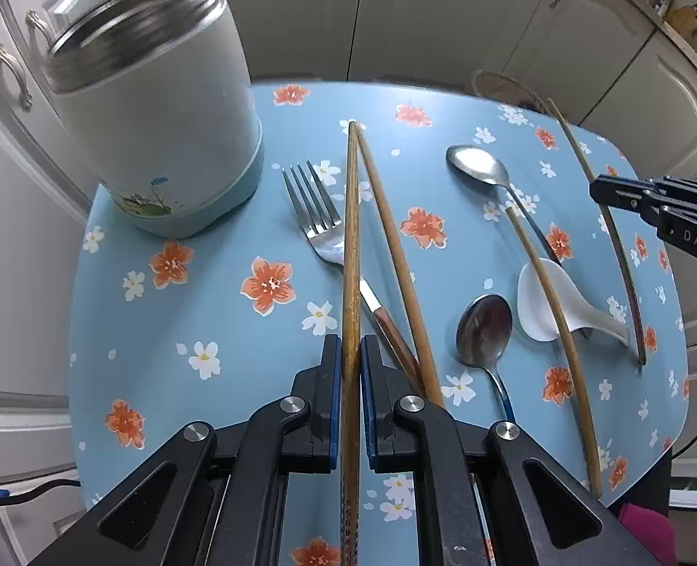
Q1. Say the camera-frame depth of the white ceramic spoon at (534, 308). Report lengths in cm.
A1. approx. 17.1 centimeters

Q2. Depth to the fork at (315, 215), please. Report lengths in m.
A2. approx. 0.177 meters

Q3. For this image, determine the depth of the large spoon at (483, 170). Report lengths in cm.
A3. approx. 19.7 centimeters

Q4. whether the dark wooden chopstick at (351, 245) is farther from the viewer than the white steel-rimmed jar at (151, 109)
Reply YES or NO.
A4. YES

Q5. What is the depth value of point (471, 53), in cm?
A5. approx. 63.2 centimeters

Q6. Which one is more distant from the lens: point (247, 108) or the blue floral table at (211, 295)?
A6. the blue floral table at (211, 295)

